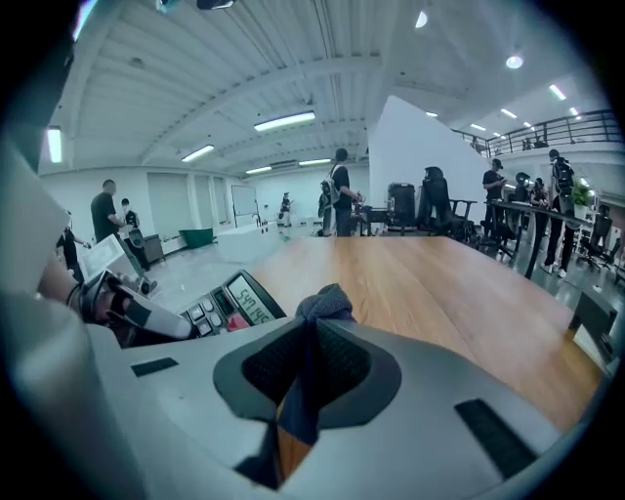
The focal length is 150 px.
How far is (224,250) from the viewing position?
275.4 centimetres

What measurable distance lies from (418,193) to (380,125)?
174.6 centimetres

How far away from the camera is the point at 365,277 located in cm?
40.7

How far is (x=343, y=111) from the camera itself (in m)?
2.402

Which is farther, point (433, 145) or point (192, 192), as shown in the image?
point (192, 192)

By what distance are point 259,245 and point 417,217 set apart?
11.706ft

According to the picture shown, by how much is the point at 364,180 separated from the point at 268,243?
411.1cm

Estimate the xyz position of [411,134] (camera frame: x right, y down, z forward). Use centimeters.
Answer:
(227.8, -259.0, 251.0)

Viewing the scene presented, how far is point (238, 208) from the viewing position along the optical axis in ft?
13.261

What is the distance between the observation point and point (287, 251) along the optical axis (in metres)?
0.689

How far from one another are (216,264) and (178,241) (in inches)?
102.55

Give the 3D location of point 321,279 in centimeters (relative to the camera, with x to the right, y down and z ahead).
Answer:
(2.7, 9.5, 41.5)

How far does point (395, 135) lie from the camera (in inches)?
99.91

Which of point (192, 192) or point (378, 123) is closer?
point (378, 123)

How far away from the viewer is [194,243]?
3889mm

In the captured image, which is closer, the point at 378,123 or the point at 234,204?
the point at 378,123

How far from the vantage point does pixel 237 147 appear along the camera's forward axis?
3.440 m
